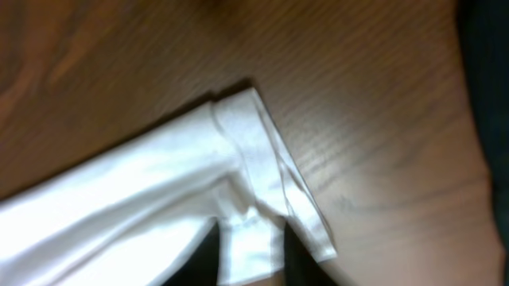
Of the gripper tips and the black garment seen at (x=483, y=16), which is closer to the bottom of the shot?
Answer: the gripper tips
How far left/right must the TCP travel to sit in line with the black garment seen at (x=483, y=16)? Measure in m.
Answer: 0.114 meters to the right
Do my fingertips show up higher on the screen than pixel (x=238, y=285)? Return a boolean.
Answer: true
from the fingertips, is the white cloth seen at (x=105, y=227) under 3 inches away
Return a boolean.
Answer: false
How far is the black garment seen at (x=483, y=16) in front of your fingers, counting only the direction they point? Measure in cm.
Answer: 7.0 centimeters
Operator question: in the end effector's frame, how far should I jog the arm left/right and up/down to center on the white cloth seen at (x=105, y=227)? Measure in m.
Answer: 0.114 meters to the left, then 0.071 meters down
